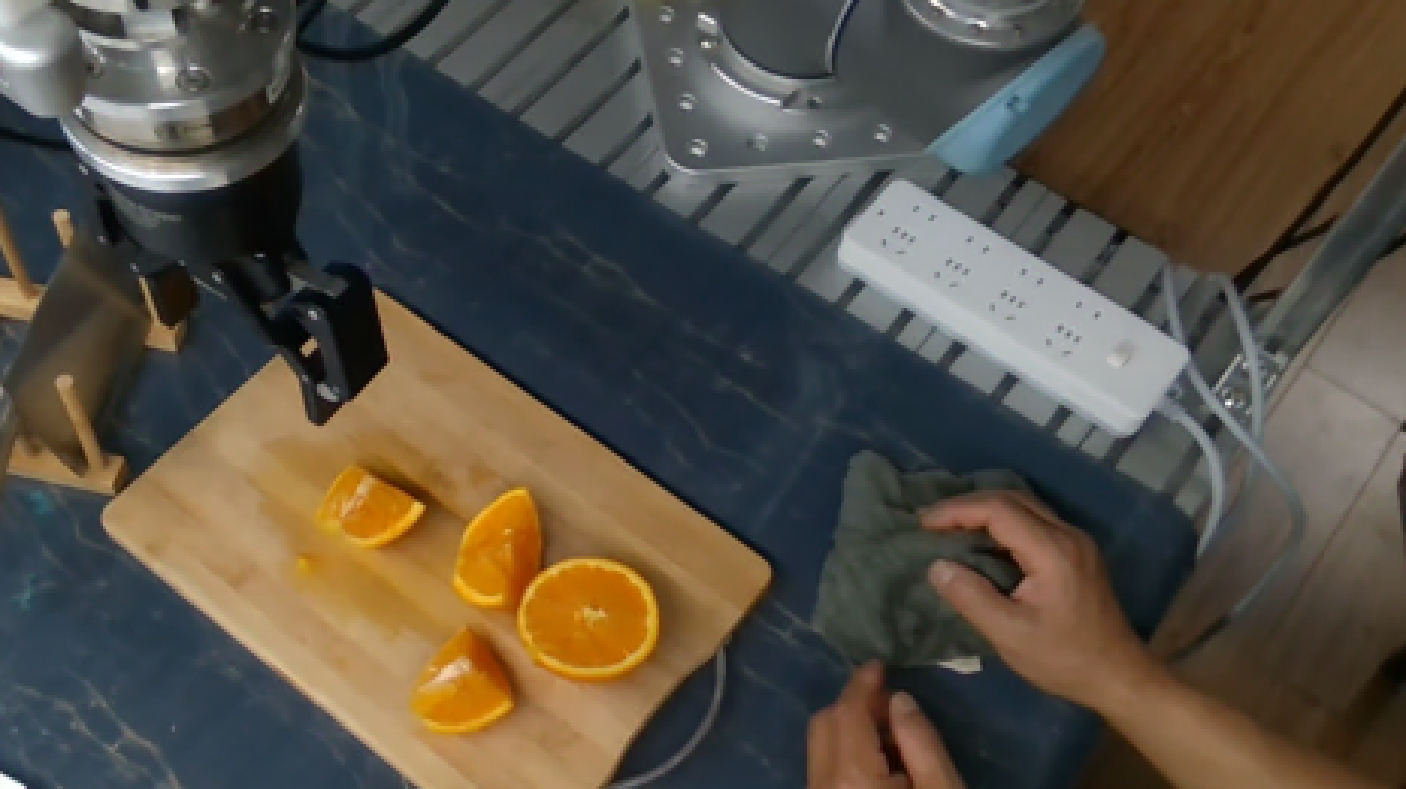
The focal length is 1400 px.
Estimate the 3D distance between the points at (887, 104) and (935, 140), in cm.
4.2
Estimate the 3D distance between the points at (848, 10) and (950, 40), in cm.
8.9
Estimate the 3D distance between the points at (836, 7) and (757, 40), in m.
0.08
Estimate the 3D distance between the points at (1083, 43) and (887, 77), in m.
0.12
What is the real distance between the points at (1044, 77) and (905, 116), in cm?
9.6
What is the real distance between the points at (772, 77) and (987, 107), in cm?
18.3
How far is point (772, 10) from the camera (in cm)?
95.0
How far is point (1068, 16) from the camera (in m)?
0.83
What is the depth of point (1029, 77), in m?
0.84
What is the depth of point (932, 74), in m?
0.87
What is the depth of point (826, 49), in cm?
93.2
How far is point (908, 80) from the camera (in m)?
0.89
